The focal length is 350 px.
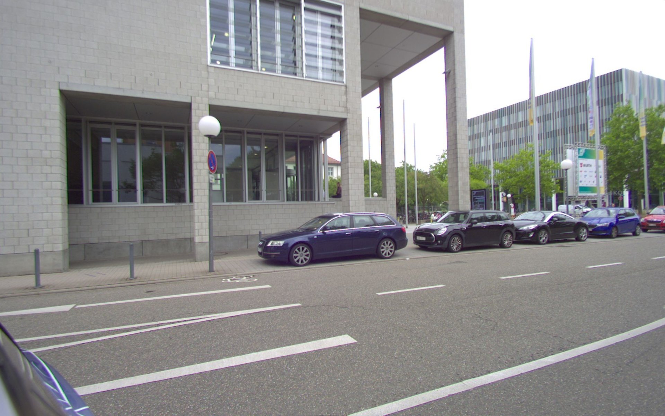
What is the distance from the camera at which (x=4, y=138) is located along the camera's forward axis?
342 inches

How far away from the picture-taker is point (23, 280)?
28.7 ft

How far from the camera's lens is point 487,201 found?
20.4m

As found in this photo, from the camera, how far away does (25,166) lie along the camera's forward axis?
8.89 metres

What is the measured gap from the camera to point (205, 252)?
417 inches

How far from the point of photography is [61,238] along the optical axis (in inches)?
365

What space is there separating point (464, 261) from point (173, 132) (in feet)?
37.3

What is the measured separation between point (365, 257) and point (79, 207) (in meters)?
10.5

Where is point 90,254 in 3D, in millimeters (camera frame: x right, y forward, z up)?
(-7920, 11554, -1551)

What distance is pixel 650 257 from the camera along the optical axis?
10.4 m

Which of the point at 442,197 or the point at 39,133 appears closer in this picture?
the point at 39,133

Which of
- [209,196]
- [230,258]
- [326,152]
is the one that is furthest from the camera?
[326,152]

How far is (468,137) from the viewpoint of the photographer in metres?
15.3

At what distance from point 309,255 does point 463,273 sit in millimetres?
4037

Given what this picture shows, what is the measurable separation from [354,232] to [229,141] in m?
8.83

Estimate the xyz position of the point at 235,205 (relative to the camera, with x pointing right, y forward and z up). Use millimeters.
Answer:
(-4013, 15097, 74)

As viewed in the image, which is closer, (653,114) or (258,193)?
(258,193)

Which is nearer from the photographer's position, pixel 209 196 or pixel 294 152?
pixel 209 196

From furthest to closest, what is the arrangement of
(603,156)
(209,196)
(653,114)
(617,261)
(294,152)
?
1. (653,114)
2. (603,156)
3. (294,152)
4. (617,261)
5. (209,196)

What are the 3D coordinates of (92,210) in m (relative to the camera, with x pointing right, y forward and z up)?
(-7.90, 11.64, -0.12)

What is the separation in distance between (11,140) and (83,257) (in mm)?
4227

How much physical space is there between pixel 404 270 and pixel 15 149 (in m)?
10.5

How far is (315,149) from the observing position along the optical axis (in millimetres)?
15542
